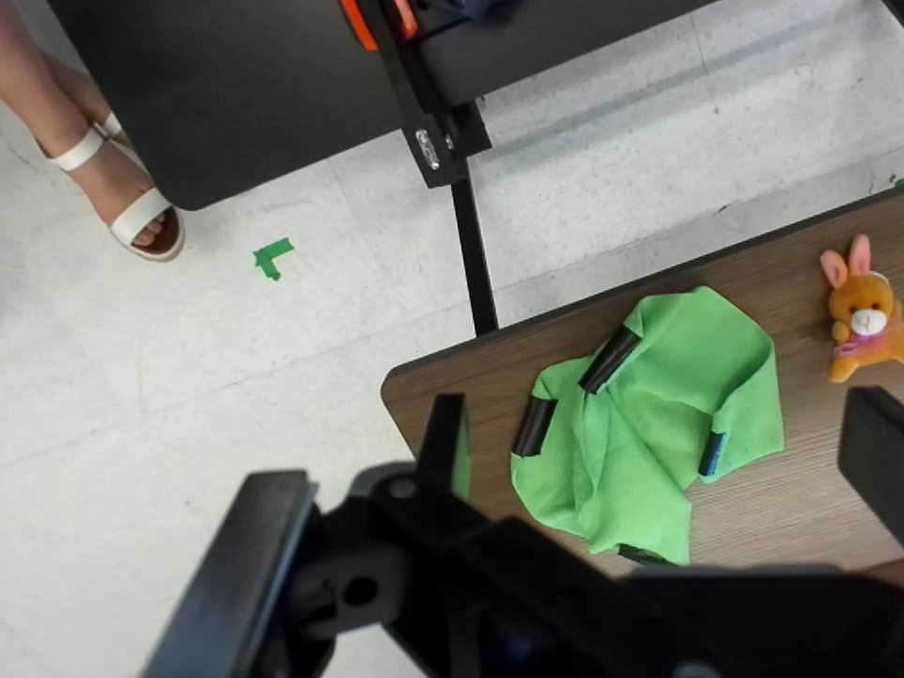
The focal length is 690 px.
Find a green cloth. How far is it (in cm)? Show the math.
Pixel: (689, 389)
Endpoints: (563, 530), (742, 312)
Apparent size = √((742 − 563)² + (530 − 312)²) = 282 px
Actual size ≈ 20.9 cm
Depth = focal length × actual size / apparent size = 690 × 20.9 / 282 = 51.1 cm
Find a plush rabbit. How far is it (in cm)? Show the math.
Pixel: (874, 335)
Endpoints: (854, 239), (878, 363)
Apparent size = √((878 − 854)² + (363 − 239)²) = 126 px
Actual size ≈ 7.8 cm
Depth = focal length × actual size / apparent size = 690 × 7.8 / 126 = 42.7 cm
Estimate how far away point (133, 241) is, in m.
1.022
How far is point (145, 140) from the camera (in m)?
0.386
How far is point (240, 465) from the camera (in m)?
1.464
